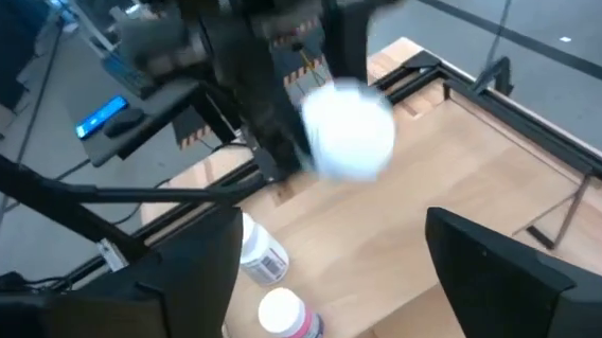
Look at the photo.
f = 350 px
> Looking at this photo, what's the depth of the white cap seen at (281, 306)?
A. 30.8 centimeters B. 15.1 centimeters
A
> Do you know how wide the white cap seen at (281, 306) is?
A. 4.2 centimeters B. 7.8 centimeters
A
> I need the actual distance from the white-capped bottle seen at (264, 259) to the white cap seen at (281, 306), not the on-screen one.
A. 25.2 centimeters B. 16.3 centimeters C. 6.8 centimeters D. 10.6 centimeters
C
